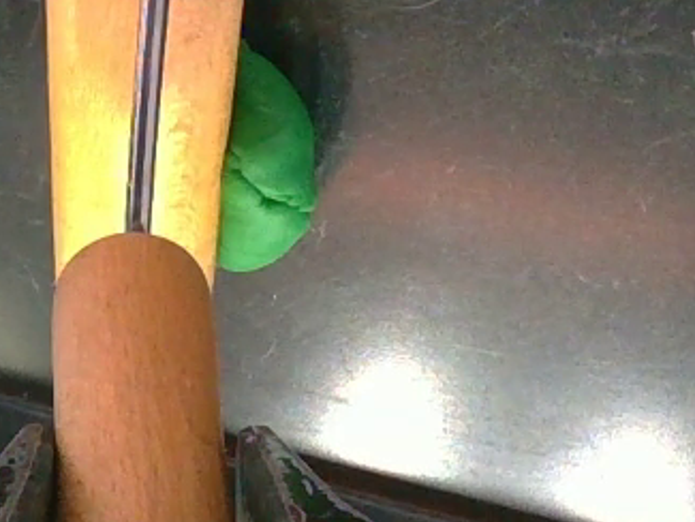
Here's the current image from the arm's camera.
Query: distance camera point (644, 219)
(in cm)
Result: About 22 cm.
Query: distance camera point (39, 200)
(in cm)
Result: About 25 cm.
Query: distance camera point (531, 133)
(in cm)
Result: About 21 cm.
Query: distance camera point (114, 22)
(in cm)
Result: About 17 cm.
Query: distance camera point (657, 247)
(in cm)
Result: About 22 cm.
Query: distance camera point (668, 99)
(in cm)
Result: About 20 cm.
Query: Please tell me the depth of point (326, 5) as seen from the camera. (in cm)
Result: About 21 cm.
